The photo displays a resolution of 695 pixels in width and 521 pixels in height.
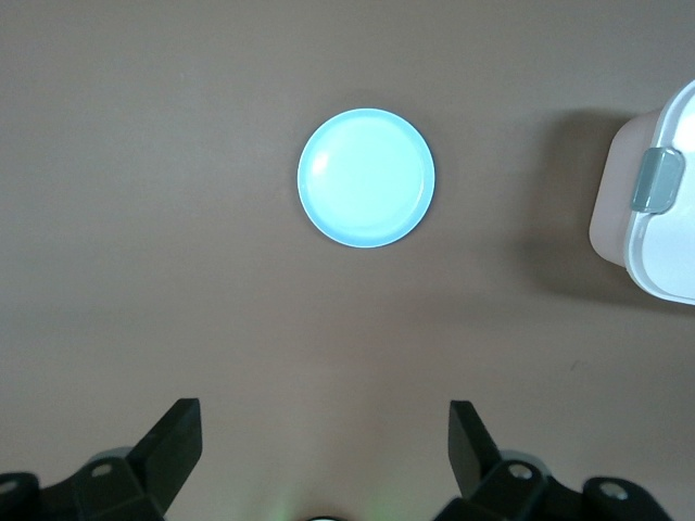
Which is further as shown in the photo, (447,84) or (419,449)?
(419,449)

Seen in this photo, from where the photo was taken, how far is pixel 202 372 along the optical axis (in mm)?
652

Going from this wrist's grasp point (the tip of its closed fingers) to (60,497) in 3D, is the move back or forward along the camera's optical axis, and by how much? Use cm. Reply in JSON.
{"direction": "back", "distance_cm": 6.3}

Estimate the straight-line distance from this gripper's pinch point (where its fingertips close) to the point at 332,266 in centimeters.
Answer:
45.3

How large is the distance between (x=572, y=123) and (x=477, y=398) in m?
0.42

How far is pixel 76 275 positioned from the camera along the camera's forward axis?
633 millimetres

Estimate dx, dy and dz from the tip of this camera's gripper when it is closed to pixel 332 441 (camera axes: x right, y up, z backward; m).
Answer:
(-0.018, -0.215, -0.497)

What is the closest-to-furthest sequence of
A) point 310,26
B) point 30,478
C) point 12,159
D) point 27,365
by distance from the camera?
point 30,478
point 310,26
point 12,159
point 27,365

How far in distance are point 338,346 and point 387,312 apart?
0.09m

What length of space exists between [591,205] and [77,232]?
74.3cm

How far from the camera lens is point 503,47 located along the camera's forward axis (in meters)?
0.55

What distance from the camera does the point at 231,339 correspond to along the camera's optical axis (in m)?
0.64

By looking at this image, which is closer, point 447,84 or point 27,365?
point 447,84

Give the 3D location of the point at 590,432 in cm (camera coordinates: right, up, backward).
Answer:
(36.6, -25.6, -63.8)

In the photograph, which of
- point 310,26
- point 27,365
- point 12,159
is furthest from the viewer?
point 27,365

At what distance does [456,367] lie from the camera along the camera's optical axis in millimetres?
630

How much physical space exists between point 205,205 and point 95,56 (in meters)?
0.25

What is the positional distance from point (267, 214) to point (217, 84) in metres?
0.19

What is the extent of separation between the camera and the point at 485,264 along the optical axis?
602 millimetres

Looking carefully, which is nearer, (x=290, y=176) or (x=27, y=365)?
(x=290, y=176)

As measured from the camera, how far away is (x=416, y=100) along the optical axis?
568 millimetres

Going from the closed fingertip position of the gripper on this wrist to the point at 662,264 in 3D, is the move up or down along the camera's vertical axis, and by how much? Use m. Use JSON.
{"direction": "up", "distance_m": 0.063}

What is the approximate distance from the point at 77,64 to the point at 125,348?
16.40 inches

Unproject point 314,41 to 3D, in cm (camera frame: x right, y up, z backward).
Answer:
(-4.9, 30.0, -56.1)

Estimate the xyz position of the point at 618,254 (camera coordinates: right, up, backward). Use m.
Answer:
(0.327, 0.013, -0.510)

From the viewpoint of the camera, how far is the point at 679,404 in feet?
2.04

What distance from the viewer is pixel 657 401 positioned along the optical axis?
0.62 meters
